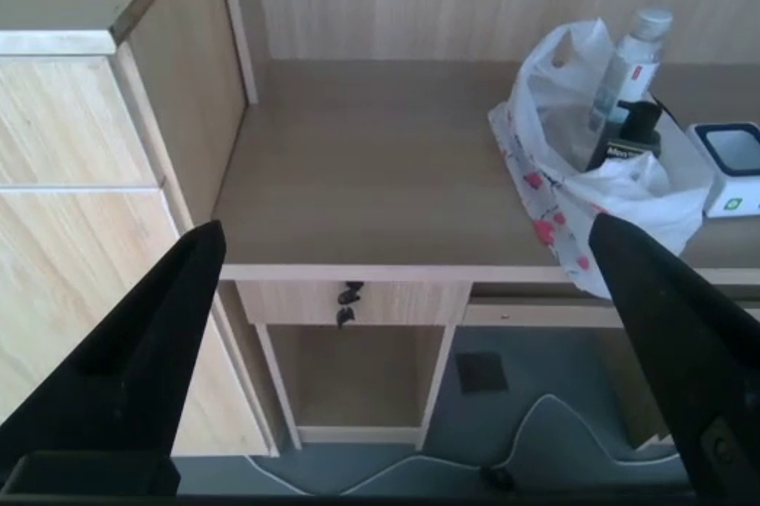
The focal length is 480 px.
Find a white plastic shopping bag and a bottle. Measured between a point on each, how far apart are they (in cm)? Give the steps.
White plastic shopping bag: pixel (649, 189), depth ≈ 46.3 cm
Bottle: pixel (624, 86), depth ≈ 54.7 cm
Offset across the image ≈ 13.4 cm
Depth offset = 54.7 − 46.3 = 8.4 cm
Total distance = √(offset across the image² + depth offset²) = √(13.4² + 8.4²) = 15.8 cm
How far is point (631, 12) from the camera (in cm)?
71.7
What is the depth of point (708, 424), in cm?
8.4
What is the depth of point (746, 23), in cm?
72.6
